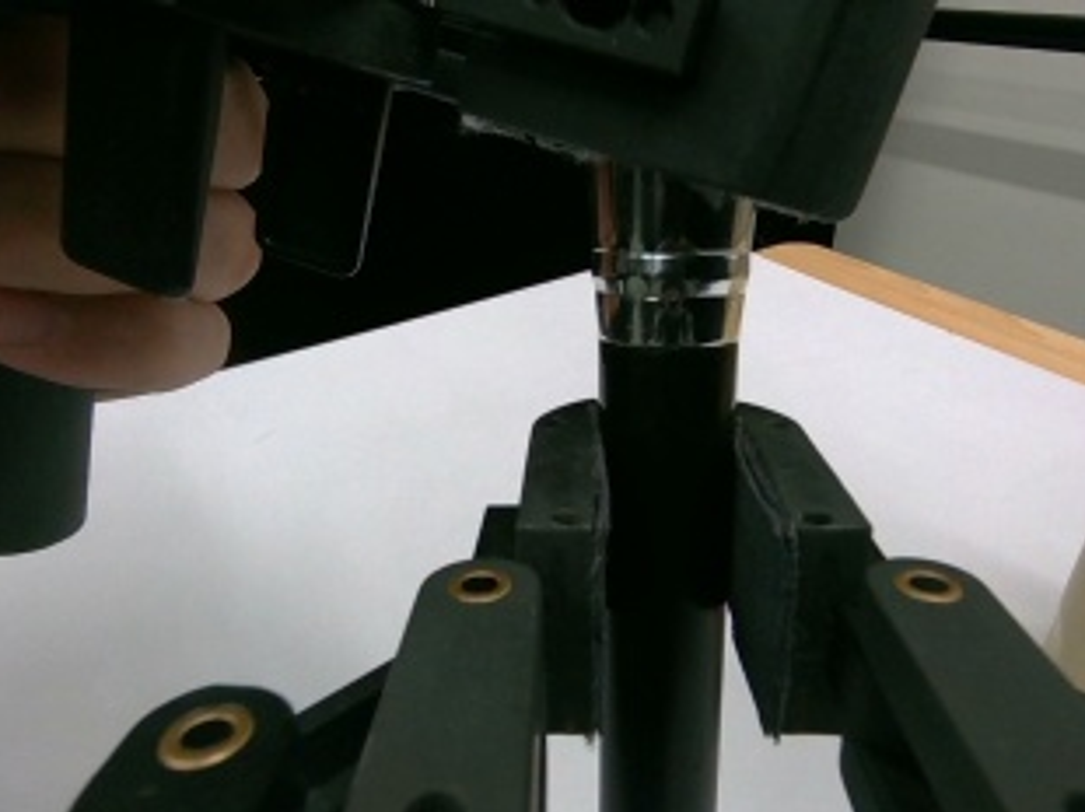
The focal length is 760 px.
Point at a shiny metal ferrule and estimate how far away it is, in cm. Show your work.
Pixel: (673, 250)
Endpoints: (597, 252), (747, 258)
Size in the image = √((747 − 597)² + (258 − 252)²) = 150 px
True size ≈ 1.5 cm
Distance = focal length × true size ÷ size in the image = 760 × 1.5 ÷ 150 = 7.6 cm
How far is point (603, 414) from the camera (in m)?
0.084
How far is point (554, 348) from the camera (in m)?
0.426
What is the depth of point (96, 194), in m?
0.086
